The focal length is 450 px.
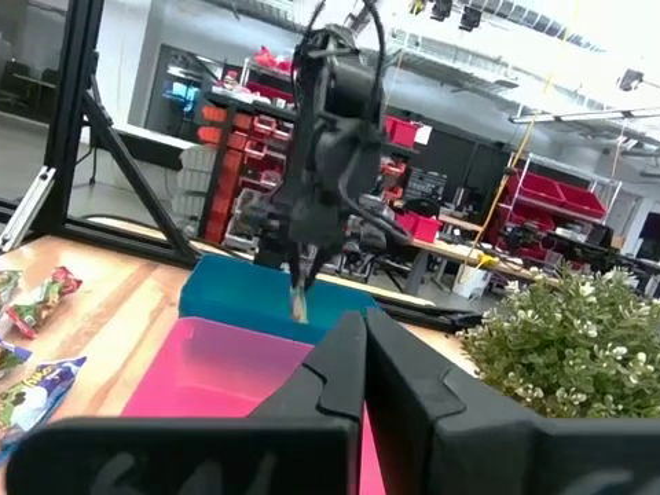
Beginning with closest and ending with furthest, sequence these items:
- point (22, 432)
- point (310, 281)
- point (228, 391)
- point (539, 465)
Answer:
point (539, 465), point (22, 432), point (228, 391), point (310, 281)

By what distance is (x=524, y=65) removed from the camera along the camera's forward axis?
4.214 m

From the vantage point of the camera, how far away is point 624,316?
1.080 ft

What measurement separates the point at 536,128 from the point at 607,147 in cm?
75.5

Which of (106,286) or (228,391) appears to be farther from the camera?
(106,286)

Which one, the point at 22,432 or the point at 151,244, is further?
the point at 151,244

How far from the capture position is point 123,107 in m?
4.221

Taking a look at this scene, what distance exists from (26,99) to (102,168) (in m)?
1.697

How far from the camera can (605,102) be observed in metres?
4.333

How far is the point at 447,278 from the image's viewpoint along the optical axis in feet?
11.378

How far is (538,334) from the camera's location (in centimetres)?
34.0

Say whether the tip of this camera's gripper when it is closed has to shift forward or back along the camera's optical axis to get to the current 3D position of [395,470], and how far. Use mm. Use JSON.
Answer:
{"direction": "back", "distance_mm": 33}

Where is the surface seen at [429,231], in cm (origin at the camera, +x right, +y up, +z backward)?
(52.9, 8.5, -239.9)

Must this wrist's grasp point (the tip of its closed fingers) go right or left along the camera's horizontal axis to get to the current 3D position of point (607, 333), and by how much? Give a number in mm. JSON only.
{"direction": "right", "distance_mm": 194}

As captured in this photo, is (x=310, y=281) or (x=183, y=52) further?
(x=183, y=52)

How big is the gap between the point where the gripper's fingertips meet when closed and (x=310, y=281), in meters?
0.459

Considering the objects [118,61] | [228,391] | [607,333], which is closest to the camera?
[607,333]

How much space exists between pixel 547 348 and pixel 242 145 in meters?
2.277

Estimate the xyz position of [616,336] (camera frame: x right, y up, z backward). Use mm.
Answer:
(209, -65, -328)

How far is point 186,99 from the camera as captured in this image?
4310mm

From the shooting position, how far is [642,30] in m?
3.667

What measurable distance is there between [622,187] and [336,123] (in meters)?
5.124

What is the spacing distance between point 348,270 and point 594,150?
11.916 feet

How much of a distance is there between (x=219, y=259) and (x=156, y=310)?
0.111 metres

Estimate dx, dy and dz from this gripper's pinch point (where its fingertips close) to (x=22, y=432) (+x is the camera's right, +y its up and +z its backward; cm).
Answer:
(-21.6, -10.7, -18.3)

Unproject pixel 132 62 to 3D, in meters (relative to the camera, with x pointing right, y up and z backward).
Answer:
(-1.887, 1.765, -4.170)

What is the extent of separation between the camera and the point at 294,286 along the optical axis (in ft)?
1.845
